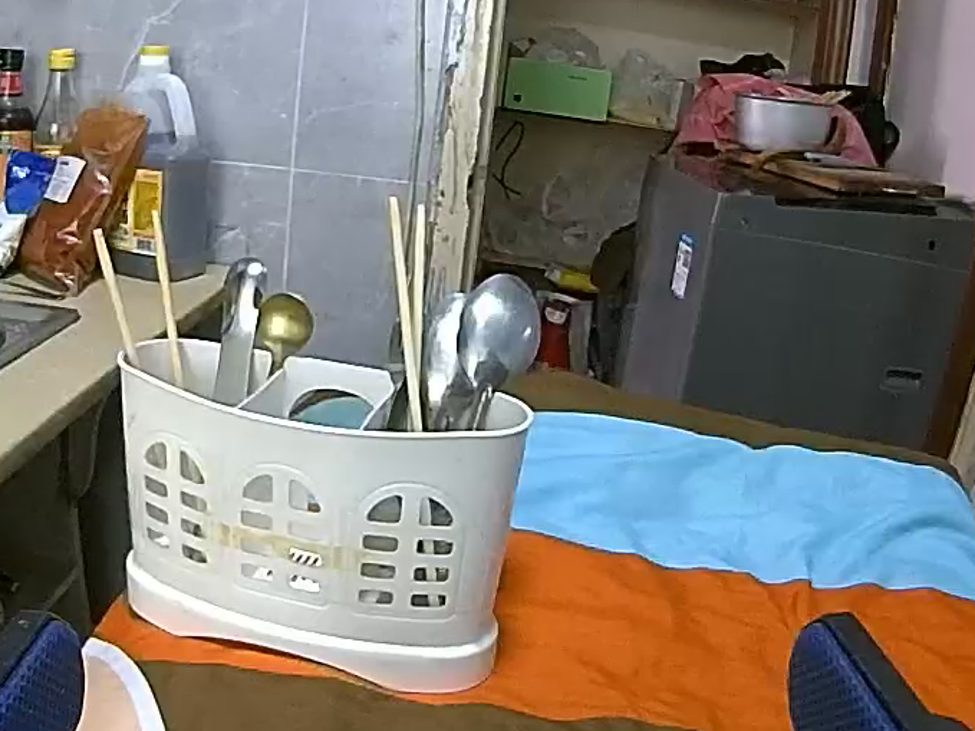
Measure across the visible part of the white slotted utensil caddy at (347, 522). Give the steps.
Actual size ≈ 17.3 cm
Opposite edges: (130, 487), (504, 548)
Size in pixels = √((504 − 130)² + (548 − 487)²) = 379 px
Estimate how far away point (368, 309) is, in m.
1.012
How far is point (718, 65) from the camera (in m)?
2.022
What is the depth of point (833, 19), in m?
1.880
